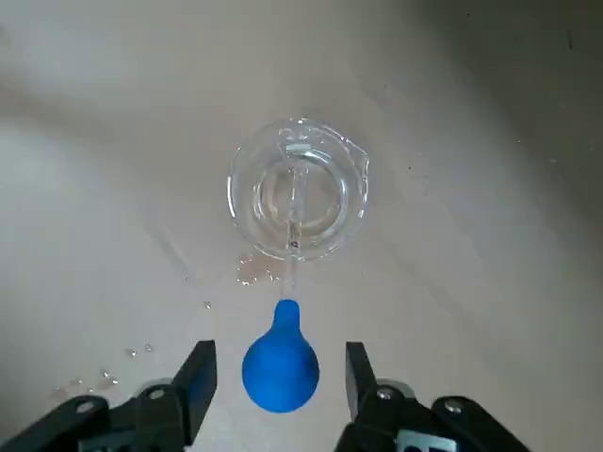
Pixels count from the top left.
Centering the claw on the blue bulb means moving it 0.000 m left and 0.004 m down.
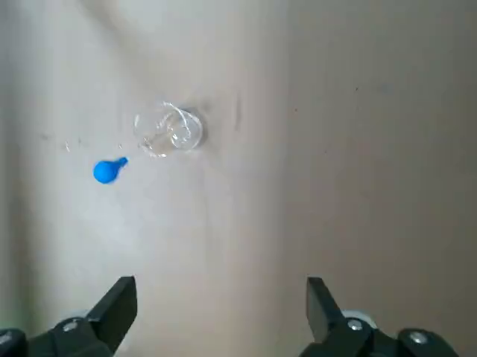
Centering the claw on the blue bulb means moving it 0.179 m left and 0.038 m up.
